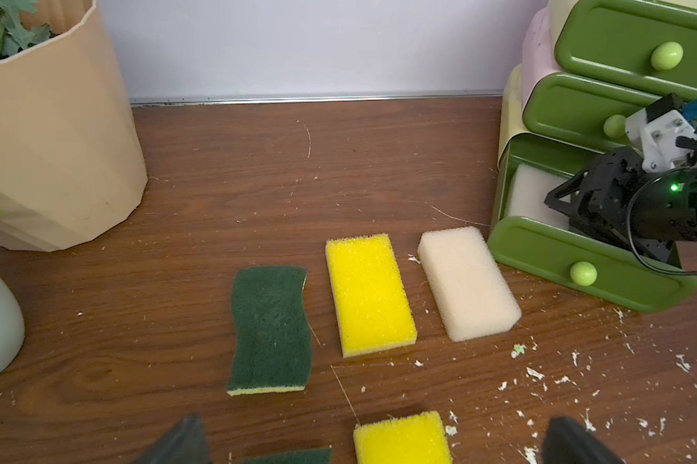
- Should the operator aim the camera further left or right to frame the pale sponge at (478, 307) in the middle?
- right
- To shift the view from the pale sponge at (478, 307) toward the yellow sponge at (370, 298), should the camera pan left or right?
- left
